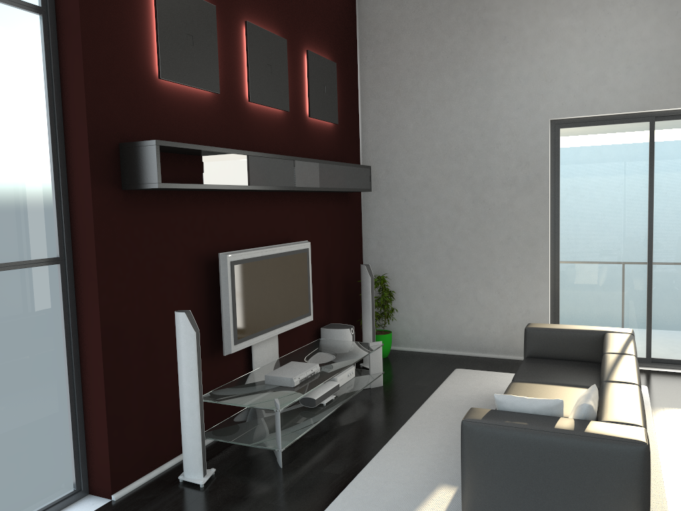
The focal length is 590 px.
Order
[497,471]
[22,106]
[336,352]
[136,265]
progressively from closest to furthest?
1. [497,471]
2. [22,106]
3. [136,265]
4. [336,352]

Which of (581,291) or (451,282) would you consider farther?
(451,282)

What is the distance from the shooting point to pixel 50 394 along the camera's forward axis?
3610 mm

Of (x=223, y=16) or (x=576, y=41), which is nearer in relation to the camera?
(x=223, y=16)

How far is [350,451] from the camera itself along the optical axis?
174 inches

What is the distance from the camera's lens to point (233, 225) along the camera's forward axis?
195 inches

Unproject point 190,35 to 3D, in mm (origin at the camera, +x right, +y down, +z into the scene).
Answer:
(-1109, -1626, 4362)

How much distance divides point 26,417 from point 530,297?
5163 mm

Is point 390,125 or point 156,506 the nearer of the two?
point 156,506

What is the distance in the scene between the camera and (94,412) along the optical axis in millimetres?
3778

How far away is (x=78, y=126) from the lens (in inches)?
142

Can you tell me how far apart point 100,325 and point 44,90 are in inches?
57.5

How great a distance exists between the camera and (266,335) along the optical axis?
5090 millimetres

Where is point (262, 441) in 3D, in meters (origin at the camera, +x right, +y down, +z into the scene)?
(-0.57, 1.36, 4.30)

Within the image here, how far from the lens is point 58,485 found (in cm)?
367

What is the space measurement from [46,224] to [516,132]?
496 cm

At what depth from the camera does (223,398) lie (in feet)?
14.4

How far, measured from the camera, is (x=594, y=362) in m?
5.21

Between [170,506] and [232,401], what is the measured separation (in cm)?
86

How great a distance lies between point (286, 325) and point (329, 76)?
284 cm

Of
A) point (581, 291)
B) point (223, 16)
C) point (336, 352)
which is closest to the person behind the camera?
point (223, 16)

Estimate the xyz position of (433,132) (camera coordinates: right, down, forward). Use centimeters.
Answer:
(111, -146, 698)

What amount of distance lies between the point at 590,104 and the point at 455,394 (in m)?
3.37
